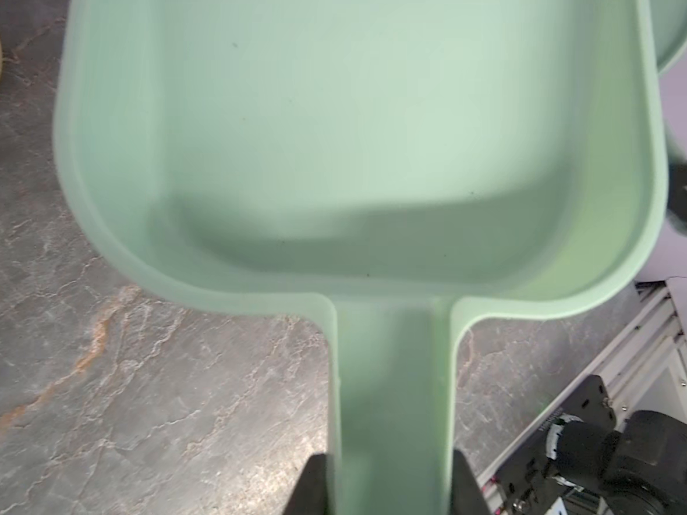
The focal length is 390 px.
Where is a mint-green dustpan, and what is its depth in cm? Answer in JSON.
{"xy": [360, 139], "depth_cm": 11.8}
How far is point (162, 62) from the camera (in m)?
0.109
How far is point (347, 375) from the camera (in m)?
0.079
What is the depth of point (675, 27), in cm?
19.8
